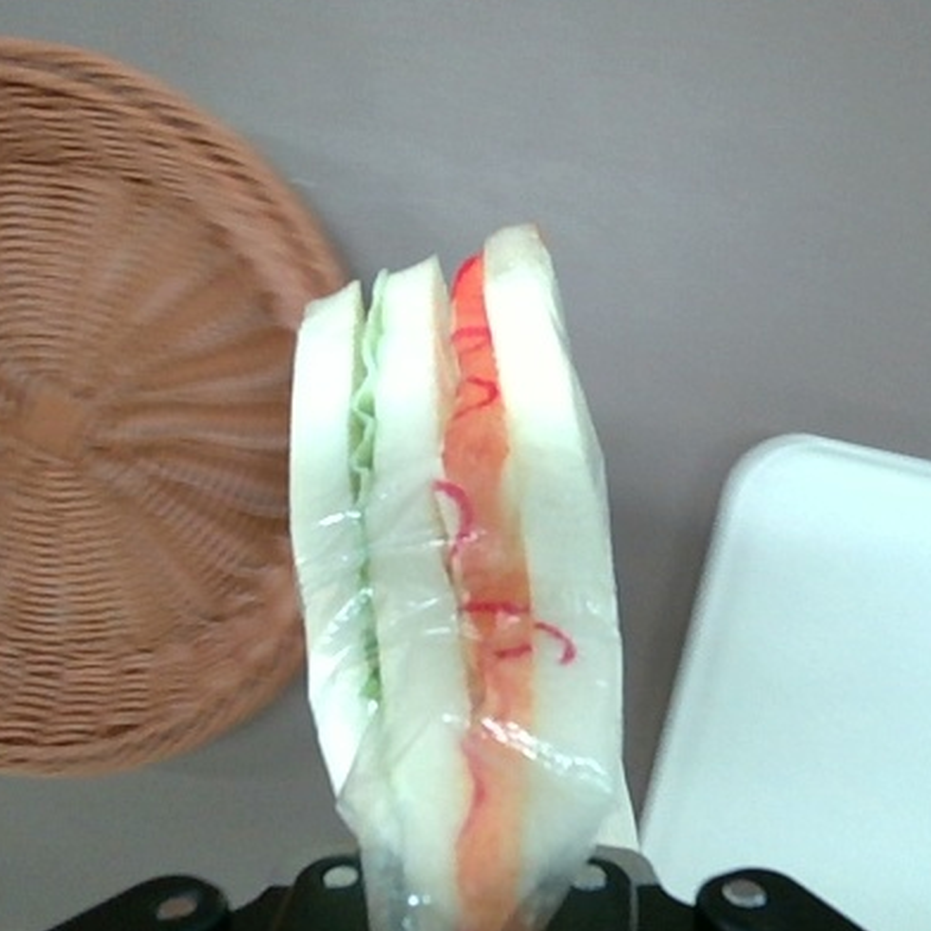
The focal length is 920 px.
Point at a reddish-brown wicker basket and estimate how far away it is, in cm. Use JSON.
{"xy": [8, 402], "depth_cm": 40.0}
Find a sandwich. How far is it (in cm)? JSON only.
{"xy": [461, 640], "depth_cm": 12.6}
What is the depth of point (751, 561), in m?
0.431
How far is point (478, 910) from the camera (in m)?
0.110
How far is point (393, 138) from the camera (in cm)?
39.6
